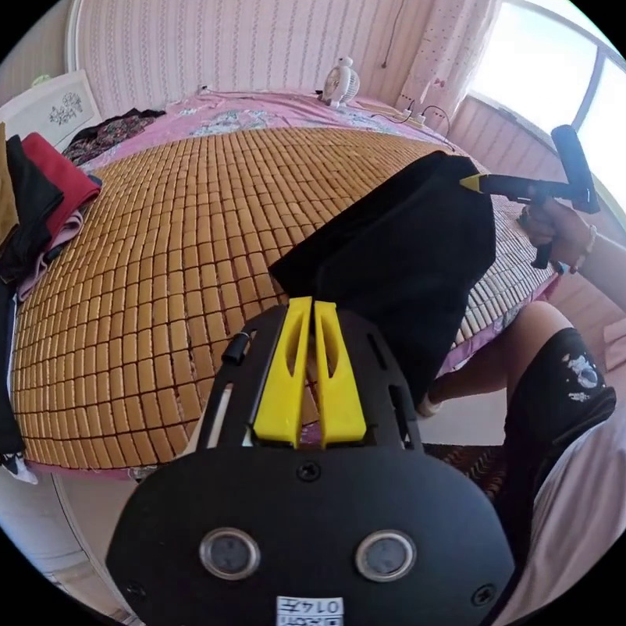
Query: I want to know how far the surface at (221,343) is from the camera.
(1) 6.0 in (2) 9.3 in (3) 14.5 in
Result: 2
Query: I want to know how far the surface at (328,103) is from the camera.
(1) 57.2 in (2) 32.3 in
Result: 2
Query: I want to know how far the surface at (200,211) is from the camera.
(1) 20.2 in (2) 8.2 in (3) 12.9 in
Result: 3
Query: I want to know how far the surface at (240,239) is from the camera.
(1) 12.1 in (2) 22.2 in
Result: 1
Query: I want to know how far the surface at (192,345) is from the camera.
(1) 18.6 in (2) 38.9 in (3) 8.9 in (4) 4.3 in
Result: 3
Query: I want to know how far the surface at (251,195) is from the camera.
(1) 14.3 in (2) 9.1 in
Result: 1
